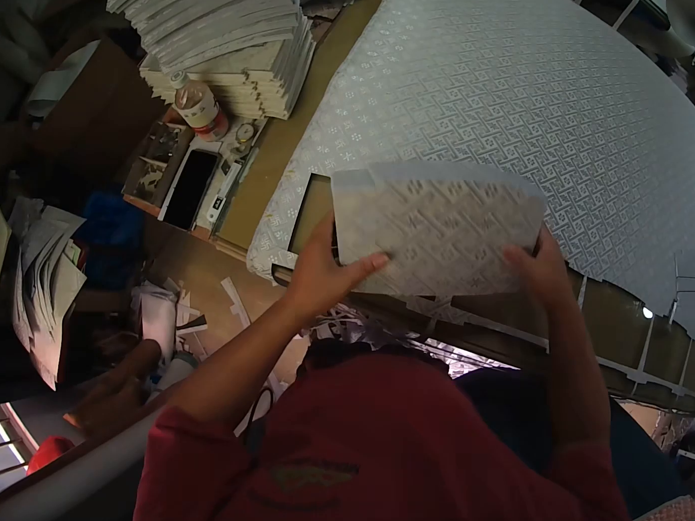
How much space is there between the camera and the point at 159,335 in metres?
1.313

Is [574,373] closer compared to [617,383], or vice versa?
[574,373]

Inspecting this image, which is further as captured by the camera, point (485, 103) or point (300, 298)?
point (485, 103)

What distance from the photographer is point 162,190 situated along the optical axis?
0.533 meters

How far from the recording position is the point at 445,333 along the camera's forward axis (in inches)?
18.90

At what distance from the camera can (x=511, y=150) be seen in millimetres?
502

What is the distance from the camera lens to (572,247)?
1.556ft

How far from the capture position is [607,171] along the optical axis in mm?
488

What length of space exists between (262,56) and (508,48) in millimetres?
566

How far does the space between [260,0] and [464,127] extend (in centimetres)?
42.6

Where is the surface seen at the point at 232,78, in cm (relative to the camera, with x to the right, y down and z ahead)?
(-19.7, -30.5, 43.0)

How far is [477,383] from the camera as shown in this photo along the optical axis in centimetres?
71.5

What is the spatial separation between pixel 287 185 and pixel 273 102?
15.9 cm

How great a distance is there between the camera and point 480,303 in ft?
1.638

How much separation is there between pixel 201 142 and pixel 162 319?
3.674ft

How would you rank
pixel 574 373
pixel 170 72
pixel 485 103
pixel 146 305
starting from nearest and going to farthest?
1. pixel 574 373
2. pixel 170 72
3. pixel 485 103
4. pixel 146 305

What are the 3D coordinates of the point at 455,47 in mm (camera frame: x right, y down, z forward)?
(241, -477, 540)

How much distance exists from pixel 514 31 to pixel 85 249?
1.374m

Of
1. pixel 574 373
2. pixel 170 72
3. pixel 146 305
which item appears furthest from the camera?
pixel 146 305

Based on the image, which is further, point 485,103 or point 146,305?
point 146,305

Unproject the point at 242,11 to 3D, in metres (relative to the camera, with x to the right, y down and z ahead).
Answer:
(-0.170, -0.391, 0.346)

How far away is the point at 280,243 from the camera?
1.632ft

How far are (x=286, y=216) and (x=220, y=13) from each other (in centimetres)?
36.9
